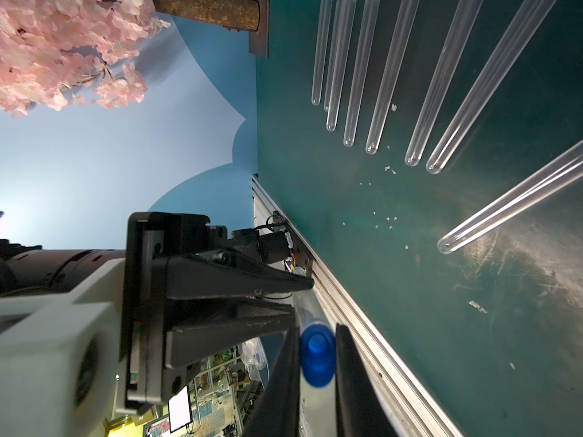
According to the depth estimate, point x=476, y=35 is 16 centimetres from the camera.
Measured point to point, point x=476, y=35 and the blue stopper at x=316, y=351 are 23 centimetres apart.
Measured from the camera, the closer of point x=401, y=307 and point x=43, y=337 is point x=43, y=337.
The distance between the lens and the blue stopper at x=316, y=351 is 8 centimetres.
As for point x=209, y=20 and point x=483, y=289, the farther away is point x=209, y=20.
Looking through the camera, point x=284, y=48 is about 45 centimetres away.
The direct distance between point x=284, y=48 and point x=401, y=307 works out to 46 centimetres.
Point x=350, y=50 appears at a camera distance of 29 centimetres.
